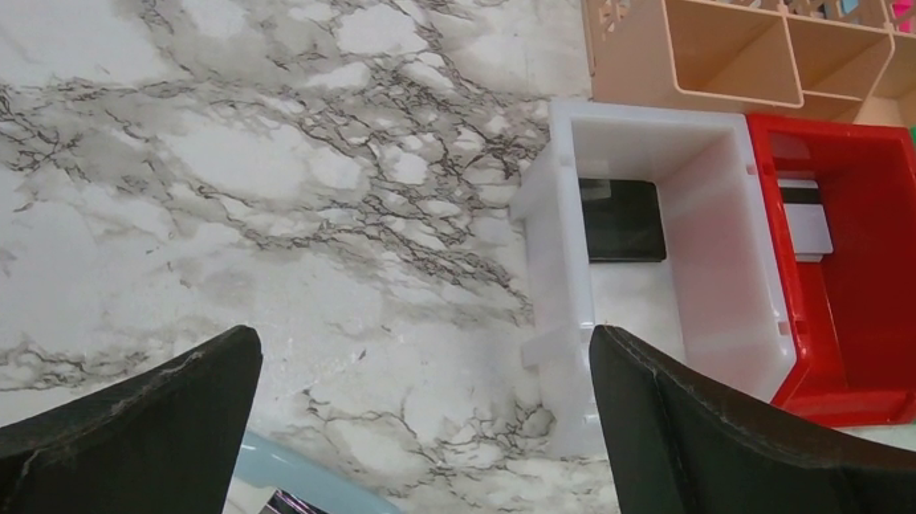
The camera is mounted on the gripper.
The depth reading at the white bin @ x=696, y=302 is 0.352 metres.
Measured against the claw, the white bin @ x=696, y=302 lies right.
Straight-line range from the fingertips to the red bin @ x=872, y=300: 0.353 metres.
